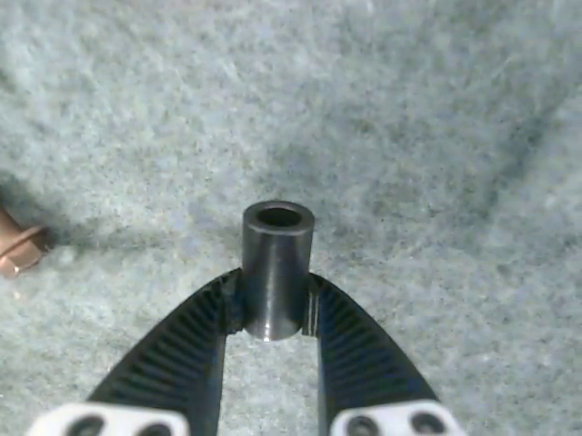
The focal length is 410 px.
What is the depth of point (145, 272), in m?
0.15
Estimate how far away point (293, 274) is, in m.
0.11
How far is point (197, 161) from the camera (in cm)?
13.3
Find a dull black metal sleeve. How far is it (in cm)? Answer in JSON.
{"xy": [278, 263], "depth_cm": 10.7}
